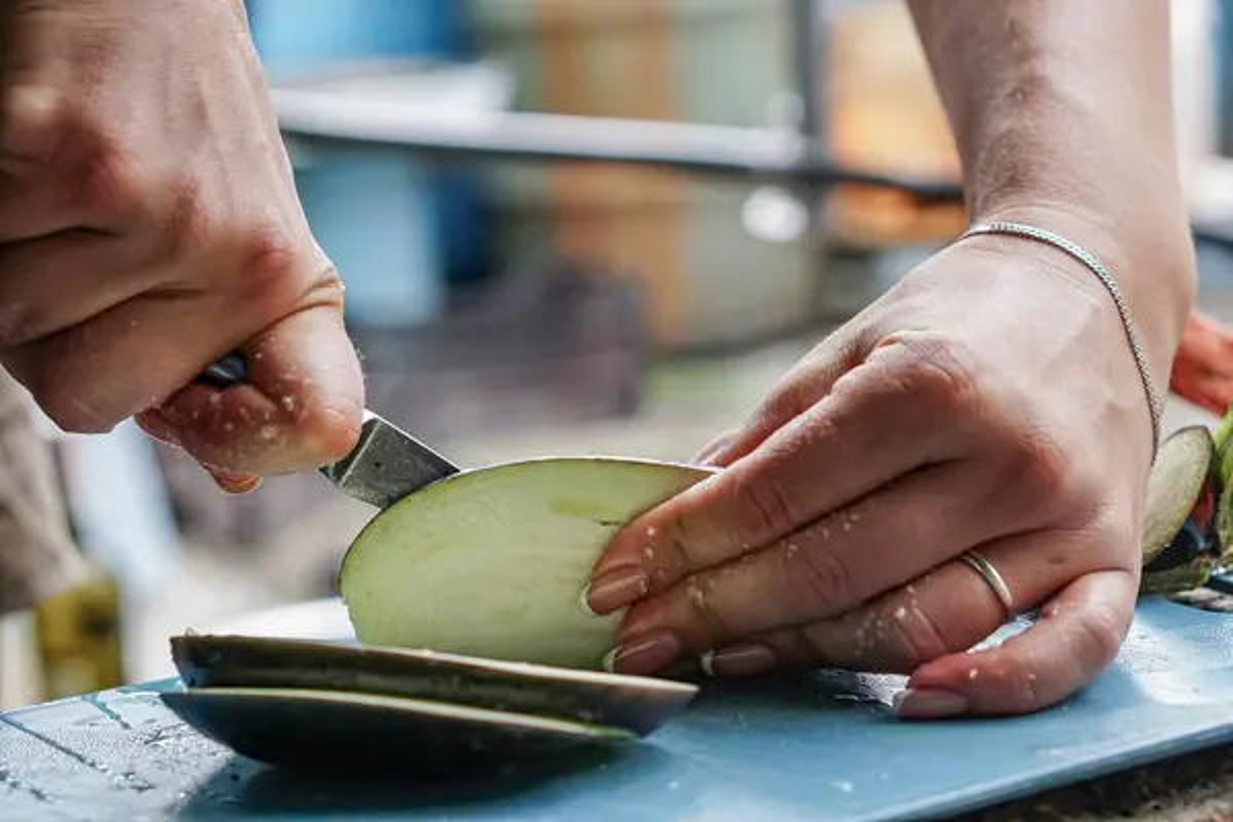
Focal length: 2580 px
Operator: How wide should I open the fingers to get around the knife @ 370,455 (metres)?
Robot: 0.019 m
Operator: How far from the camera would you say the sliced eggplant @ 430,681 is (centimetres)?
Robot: 50.1 cm
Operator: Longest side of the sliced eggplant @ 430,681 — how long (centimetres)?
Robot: 10.1 cm
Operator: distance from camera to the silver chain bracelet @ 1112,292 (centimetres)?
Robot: 61.3 cm
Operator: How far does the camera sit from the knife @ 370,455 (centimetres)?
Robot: 57.5 cm
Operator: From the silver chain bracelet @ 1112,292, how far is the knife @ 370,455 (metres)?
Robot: 0.181 m
